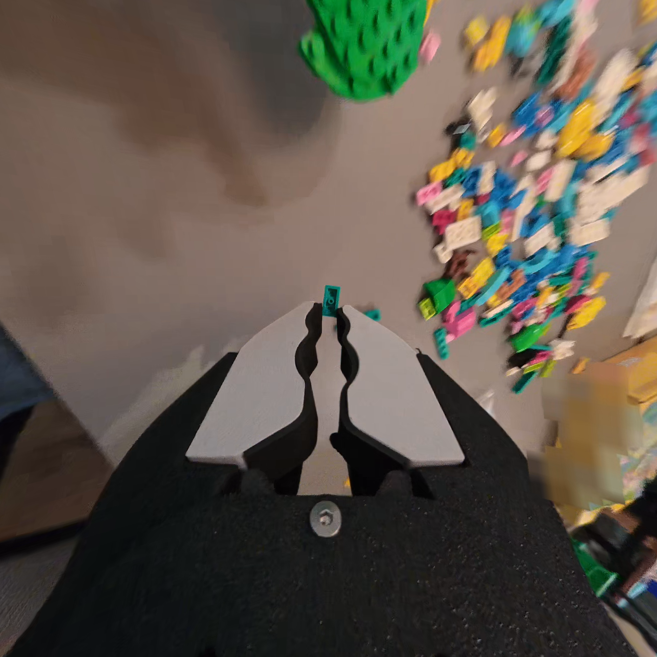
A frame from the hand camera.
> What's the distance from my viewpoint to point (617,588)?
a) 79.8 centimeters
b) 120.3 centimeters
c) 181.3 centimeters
c)
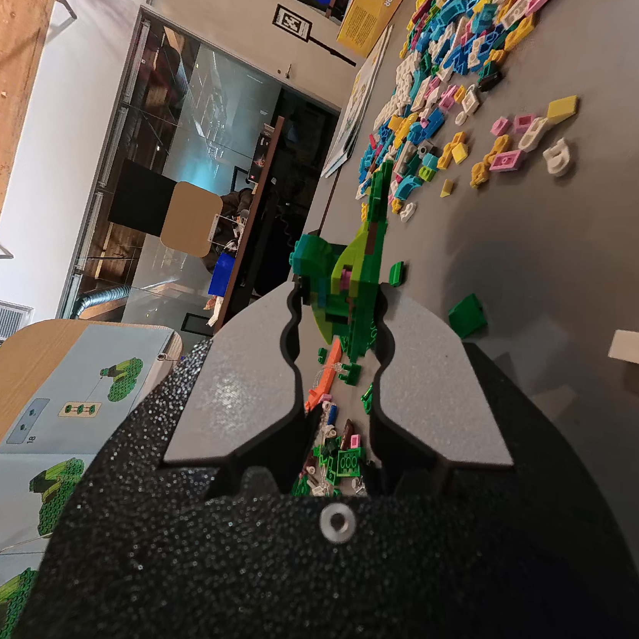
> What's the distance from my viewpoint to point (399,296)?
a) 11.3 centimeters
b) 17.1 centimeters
a)
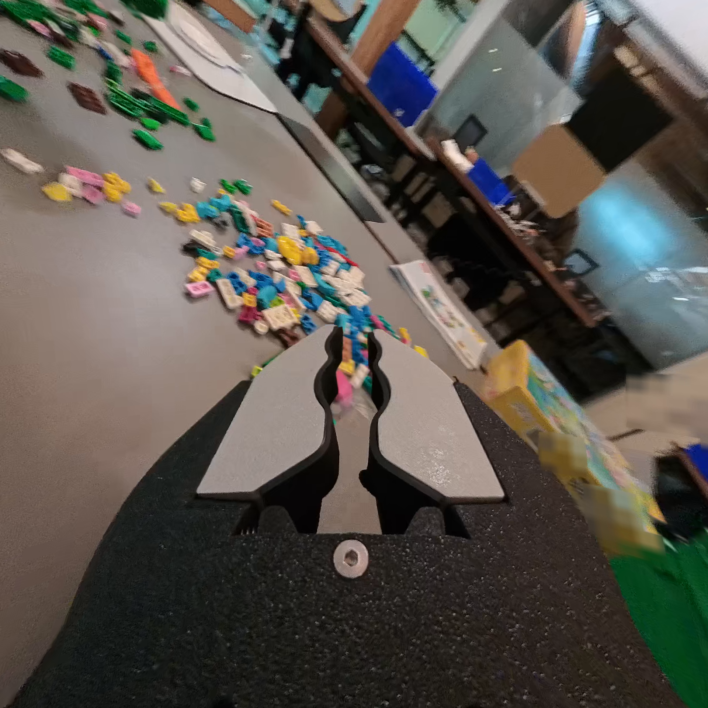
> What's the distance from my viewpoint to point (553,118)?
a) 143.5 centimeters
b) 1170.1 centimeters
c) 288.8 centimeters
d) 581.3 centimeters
c)
